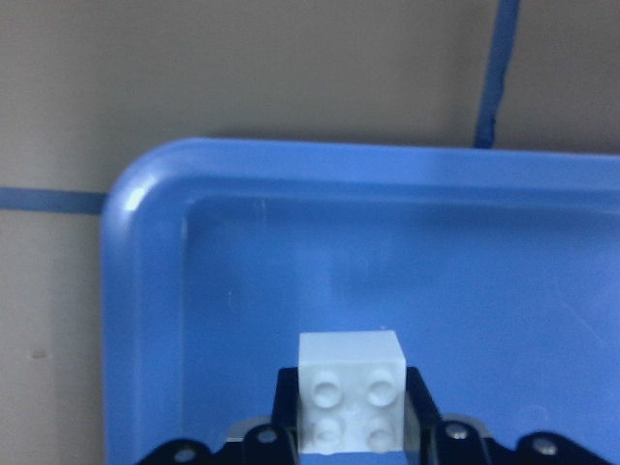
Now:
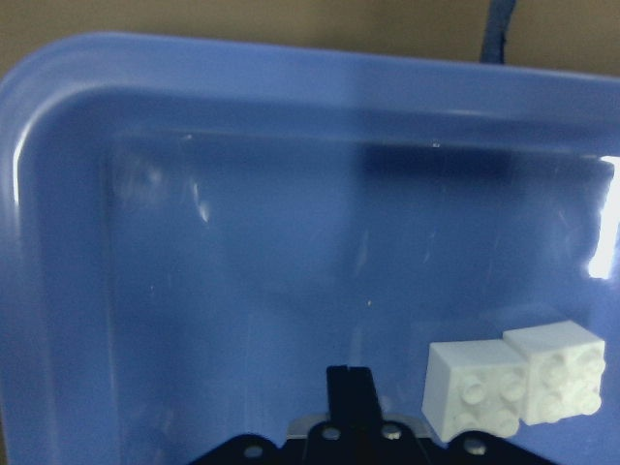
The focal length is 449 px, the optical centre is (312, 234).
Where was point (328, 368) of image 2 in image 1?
on the gripper
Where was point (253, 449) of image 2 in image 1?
on the gripper
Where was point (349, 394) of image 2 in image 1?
on the gripper
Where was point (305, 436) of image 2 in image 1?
on the gripper
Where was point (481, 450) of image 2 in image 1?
on the gripper
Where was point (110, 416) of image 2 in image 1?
hidden
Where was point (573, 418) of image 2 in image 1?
out of view
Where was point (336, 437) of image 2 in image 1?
on the gripper
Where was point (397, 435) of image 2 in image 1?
on the gripper
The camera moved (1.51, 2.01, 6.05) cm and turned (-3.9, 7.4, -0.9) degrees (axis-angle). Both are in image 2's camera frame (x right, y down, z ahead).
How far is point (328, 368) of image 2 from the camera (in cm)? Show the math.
Same point in image 1: it moves with the camera, so can't triangulate
Depth by eye ≈ 15.6 cm
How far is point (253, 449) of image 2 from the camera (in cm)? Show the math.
Same point in image 1: it moves with the camera, so can't triangulate
Depth by eye ≈ 10.5 cm
